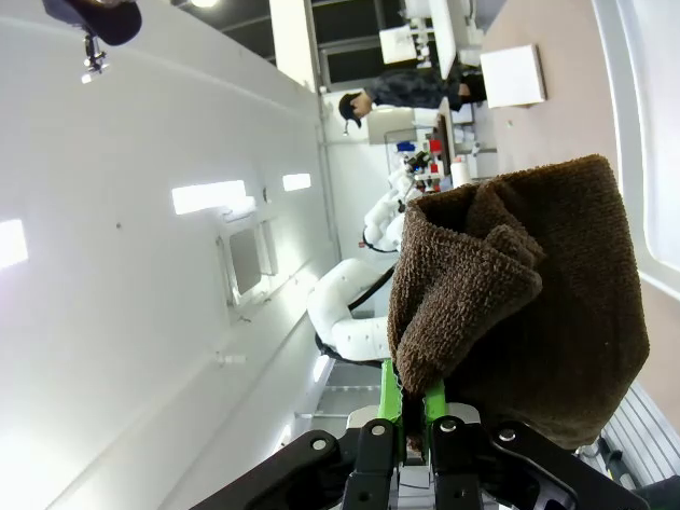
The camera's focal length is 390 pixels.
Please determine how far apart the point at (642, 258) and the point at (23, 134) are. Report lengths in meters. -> approximately 2.13m
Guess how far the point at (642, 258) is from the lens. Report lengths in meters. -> approximately 0.33m
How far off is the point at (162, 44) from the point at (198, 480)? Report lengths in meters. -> approximately 3.14m
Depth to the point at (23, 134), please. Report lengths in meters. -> approximately 1.34m
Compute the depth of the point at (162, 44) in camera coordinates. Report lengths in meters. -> approximately 2.46m
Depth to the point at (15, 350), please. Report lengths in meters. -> approximately 1.21m
